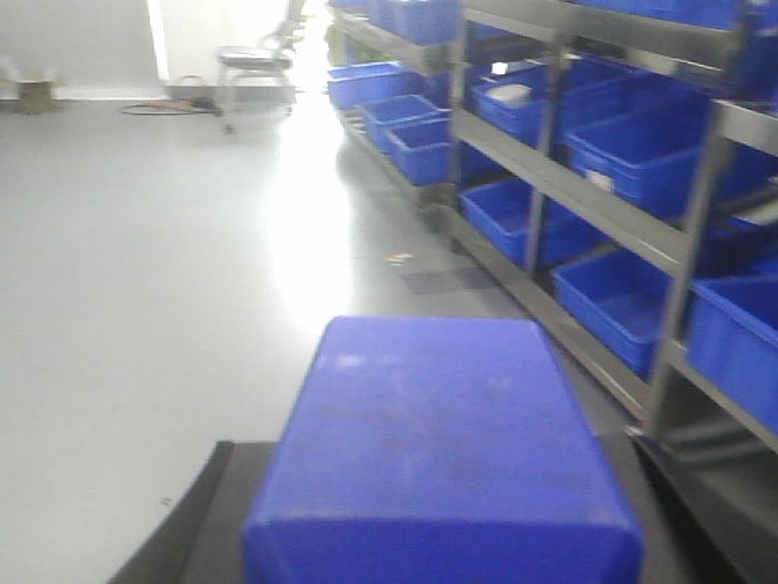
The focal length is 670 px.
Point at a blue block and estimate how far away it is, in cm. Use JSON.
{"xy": [442, 507], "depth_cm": 7.5}
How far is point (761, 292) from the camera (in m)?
1.253
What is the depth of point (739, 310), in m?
1.191
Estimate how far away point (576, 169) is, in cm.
180.4
